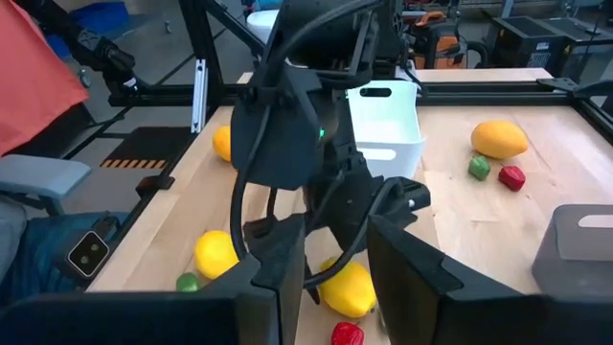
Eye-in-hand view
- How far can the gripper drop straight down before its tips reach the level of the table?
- 9.4 inches
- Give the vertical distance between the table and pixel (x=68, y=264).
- 1.5 inches
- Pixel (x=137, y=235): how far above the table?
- 0.0 inches
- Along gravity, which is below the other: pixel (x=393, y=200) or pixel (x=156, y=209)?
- Pixel (x=156, y=209)
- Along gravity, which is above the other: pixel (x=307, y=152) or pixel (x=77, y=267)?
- Pixel (x=307, y=152)
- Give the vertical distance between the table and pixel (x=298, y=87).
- 9.6 inches
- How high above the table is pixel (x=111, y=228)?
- 0.7 inches
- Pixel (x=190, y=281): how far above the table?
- 1.0 inches
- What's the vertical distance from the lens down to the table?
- 12.8 inches
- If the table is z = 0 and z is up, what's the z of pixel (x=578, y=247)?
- 0.9 inches
